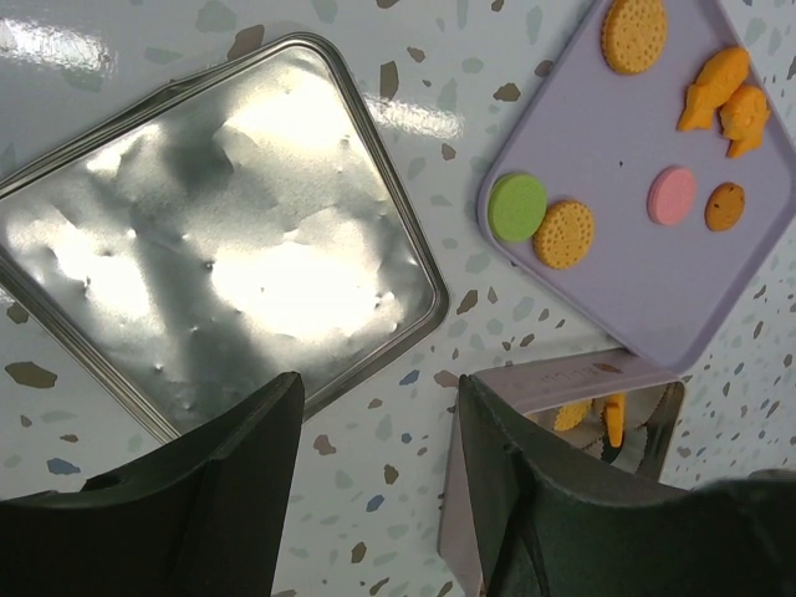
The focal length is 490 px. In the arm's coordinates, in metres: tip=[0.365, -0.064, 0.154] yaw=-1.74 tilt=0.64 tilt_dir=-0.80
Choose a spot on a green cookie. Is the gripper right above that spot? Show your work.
Green cookie: pixel (518, 199)
Spot straight below the gripper: (285, 268)
Gap right in the image ≈ 0.147 m
Gap up in the image ≈ 0.032 m
Image right, in the arm's axes = (cos(yaw), sin(yaw)) = (cos(-1.74), sin(-1.74)) = (-0.168, -0.986)
Image up, in the arm's axes = (-sin(yaw), cos(yaw)) = (0.986, -0.168)
Move = gap right · image right + gap up · image up = 0.147 · (-0.168, -0.986) + 0.032 · (0.986, -0.168) = (0.007, -0.150) m
New position = tip + move = (0.365, -0.064) + (0.007, -0.150) = (0.372, -0.214) m
Distance to move = √(0.007² + (-0.150)²) = 0.150 m
Lined up (within 0.02 m)? 0.150 ≥ 0.02, so no
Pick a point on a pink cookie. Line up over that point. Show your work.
Pink cookie: pixel (673, 192)
Spot straight below the gripper: (285, 268)
Gap right in the image ≈ 0.296 m
Gap up in the image ≈ 0.031 m
Image right, in the arm's axes = (cos(yaw), sin(yaw)) = (cos(-1.74), sin(-1.74)) = (-0.168, -0.986)
Image up, in the arm's axes = (-sin(yaw), cos(yaw)) = (0.986, -0.168)
Move = gap right · image right + gap up · image up = 0.296 · (-0.168, -0.986) + 0.031 · (0.986, -0.168) = (-0.019, -0.297) m
New position = tip + move = (0.365, -0.064) + (-0.019, -0.297) = (0.346, -0.361) m
Distance to move = √((-0.019)² + (-0.297)²) = 0.298 m
Lined up already (within 0.02 m)? 0.298 ≥ 0.02, so no
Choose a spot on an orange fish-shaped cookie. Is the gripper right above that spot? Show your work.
Orange fish-shaped cookie: pixel (725, 71)
Spot straight below the gripper: (285, 268)
Gap right in the image ≈ 0.311 m
Gap up in the image ≈ 0.116 m
Image right, in the arm's axes = (cos(yaw), sin(yaw)) = (cos(-1.74), sin(-1.74)) = (-0.168, -0.986)
Image up, in the arm's axes = (-sin(yaw), cos(yaw)) = (0.986, -0.168)
Move = gap right · image right + gap up · image up = 0.311 · (-0.168, -0.986) + 0.116 · (0.986, -0.168) = (0.062, -0.326) m
New position = tip + move = (0.365, -0.064) + (0.062, -0.326) = (0.427, -0.390) m
Distance to move = √(0.062² + (-0.326)²) = 0.332 m
Lined up (within 0.02 m)? 0.332 ≥ 0.02, so no
